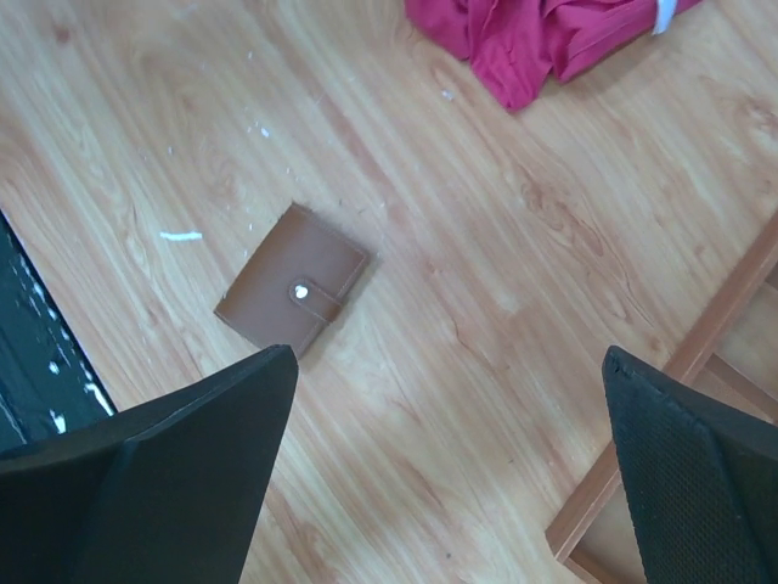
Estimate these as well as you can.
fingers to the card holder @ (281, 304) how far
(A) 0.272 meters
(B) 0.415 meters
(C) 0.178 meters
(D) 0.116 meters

A

